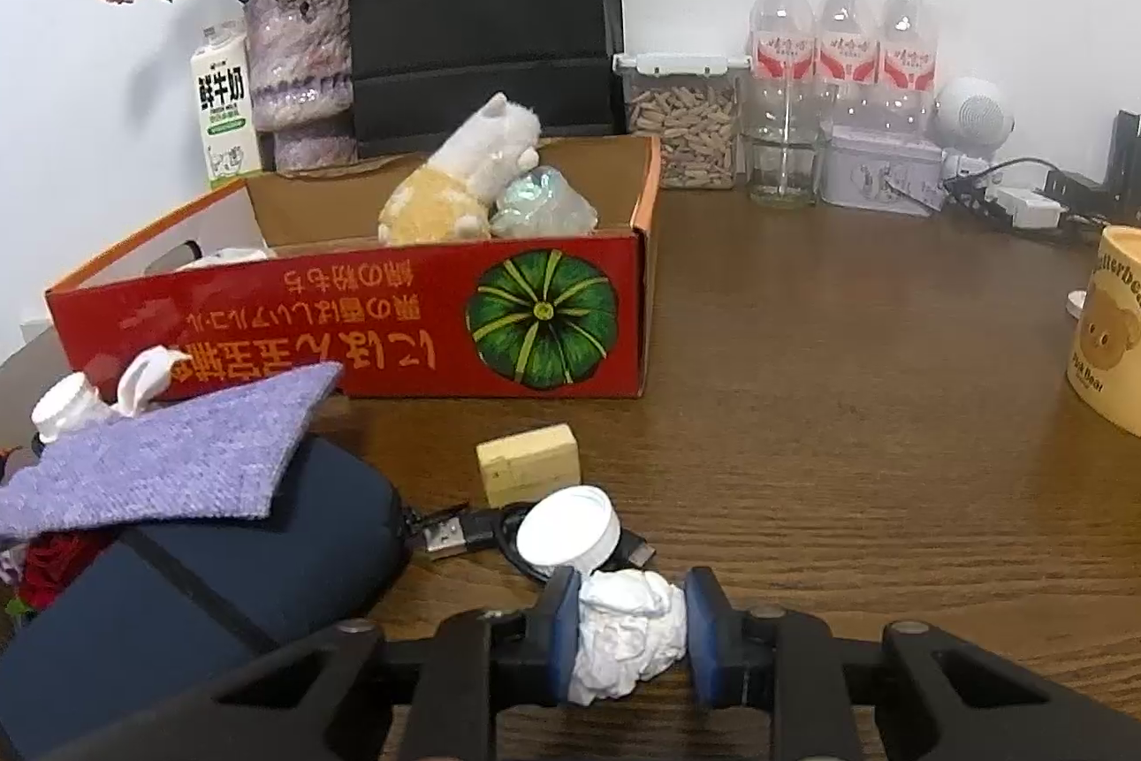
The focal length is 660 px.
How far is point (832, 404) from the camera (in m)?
0.27
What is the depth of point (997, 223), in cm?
51.2
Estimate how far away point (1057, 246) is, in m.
0.47
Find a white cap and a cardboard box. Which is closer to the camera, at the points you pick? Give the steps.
White cap: at (574, 528), depth ≈ 18.4 cm
Cardboard box: at (490, 317), depth ≈ 24.7 cm
Comparison: 18.4 < 24.7
Closer to the camera: white cap
